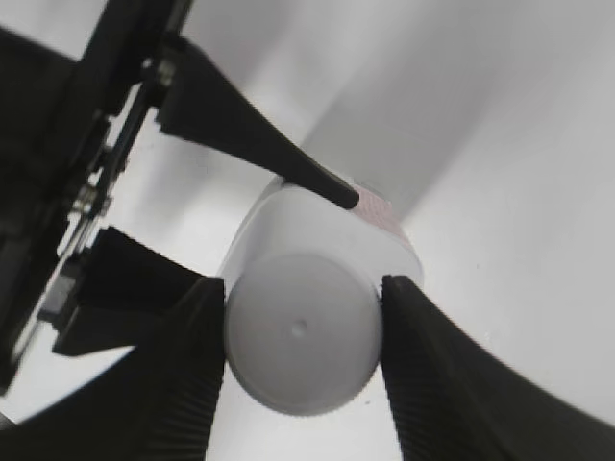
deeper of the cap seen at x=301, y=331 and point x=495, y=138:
Point x=495, y=138
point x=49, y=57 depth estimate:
11.8 centimeters
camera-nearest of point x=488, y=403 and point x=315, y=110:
Point x=488, y=403
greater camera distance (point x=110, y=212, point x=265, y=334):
Point x=110, y=212
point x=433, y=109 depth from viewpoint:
24.1 centimeters
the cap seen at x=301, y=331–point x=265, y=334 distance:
0.9 centimeters
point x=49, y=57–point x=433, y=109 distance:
17.8 centimeters
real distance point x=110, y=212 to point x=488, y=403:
25.7 centimeters
